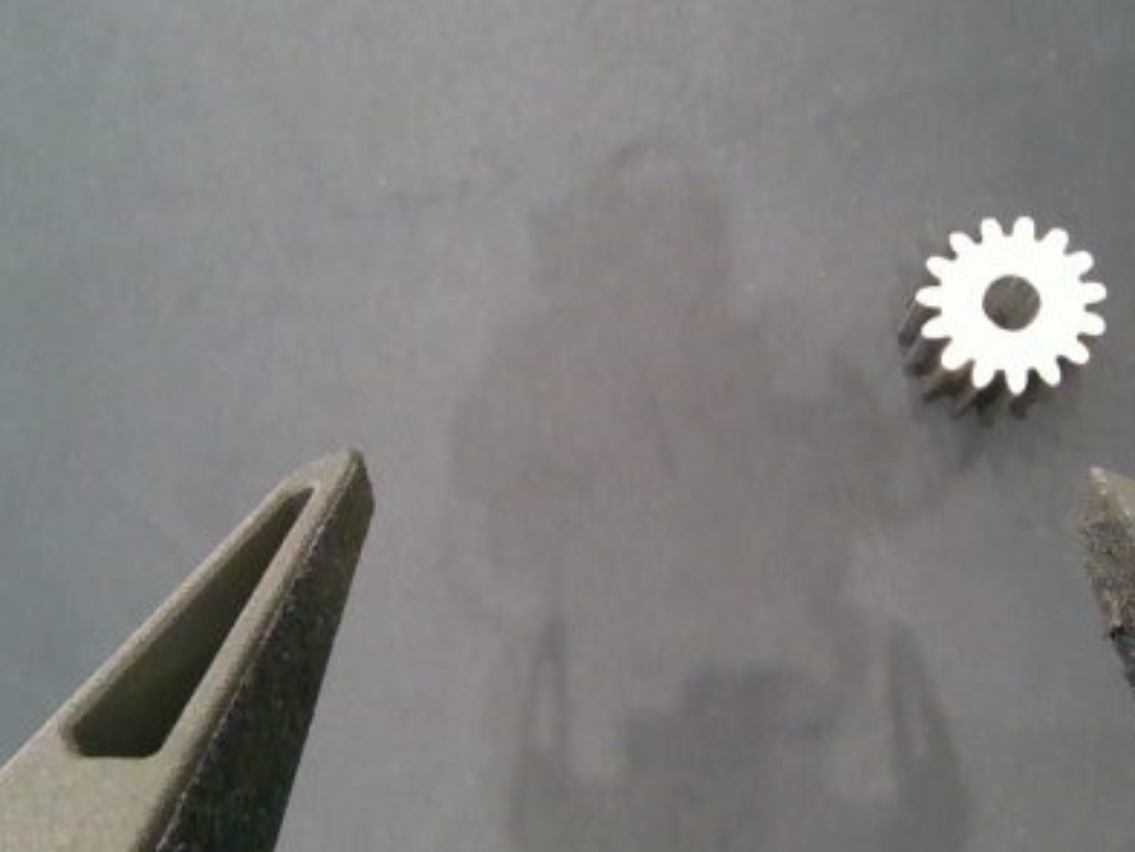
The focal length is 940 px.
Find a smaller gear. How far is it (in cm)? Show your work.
Pixel: (1006, 298)
Edges: (908, 324), (1104, 292)
Apparent span = √((1104 − 908)² + (324 − 292)²) = 199 px
Actual span ≈ 5.2 cm
Distance from the camera = focal length × actual span ÷ apparent span = 940 × 5.2 ÷ 199 = 24.6 cm
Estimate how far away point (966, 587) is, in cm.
27.7
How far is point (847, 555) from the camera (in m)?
0.282
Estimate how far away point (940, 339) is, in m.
0.257
